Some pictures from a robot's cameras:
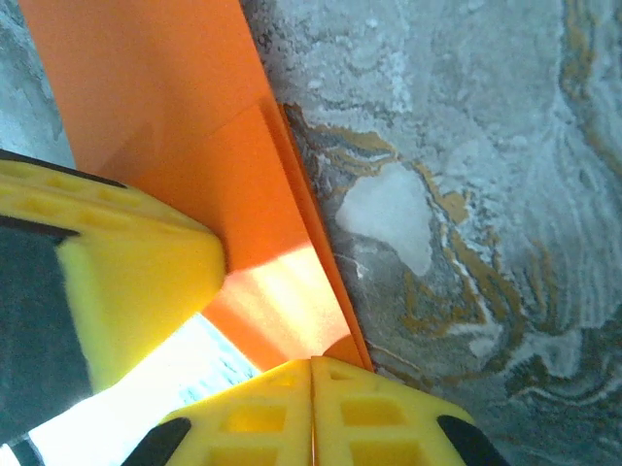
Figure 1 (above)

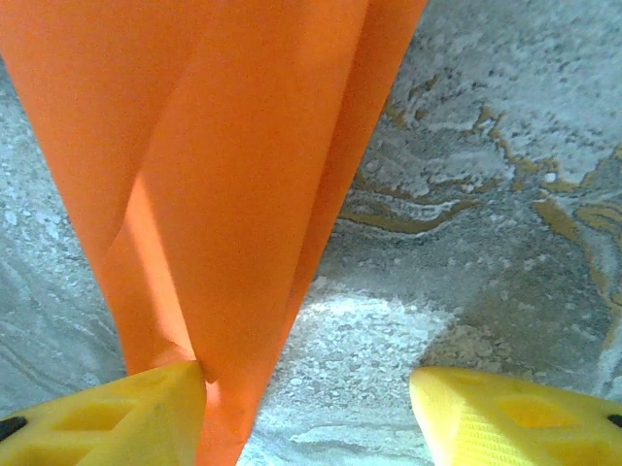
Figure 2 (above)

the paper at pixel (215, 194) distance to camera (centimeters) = 7.8
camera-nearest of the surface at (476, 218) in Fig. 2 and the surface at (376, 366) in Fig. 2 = surface at (476, 218) in Fig. 2
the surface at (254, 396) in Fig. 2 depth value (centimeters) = 10.4
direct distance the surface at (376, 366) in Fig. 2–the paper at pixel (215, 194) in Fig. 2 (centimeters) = 5.5
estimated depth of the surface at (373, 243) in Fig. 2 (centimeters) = 7.8
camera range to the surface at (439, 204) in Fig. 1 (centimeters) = 6.7
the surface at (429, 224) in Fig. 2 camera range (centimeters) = 7.3
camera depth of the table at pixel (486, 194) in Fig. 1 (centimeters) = 6.2
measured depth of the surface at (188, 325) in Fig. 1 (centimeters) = 12.2
